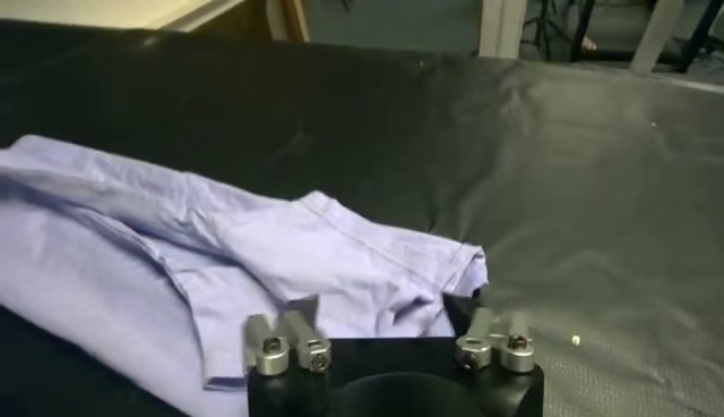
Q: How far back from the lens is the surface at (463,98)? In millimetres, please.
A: 464 mm
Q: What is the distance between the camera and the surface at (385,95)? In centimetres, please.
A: 48.6 cm
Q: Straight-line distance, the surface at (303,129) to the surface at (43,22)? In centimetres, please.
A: 89.8 cm
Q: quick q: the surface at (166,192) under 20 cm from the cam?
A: No
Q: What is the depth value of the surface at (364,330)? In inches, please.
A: 10.0 in
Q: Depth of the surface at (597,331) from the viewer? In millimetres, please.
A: 248 mm
